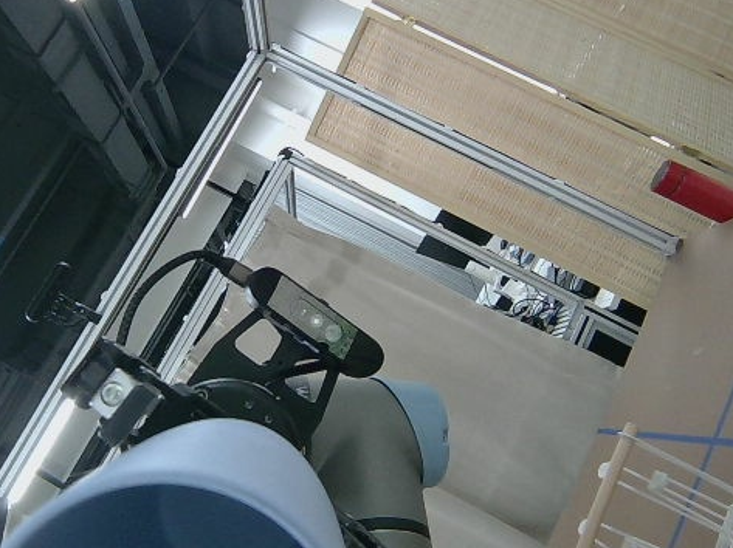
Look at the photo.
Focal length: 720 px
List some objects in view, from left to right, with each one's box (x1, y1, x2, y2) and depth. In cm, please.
1. woven bamboo blind: [308, 96, 665, 307], 177.8 cm
2. woven bamboo blind: [342, 12, 710, 237], 174.5 cm

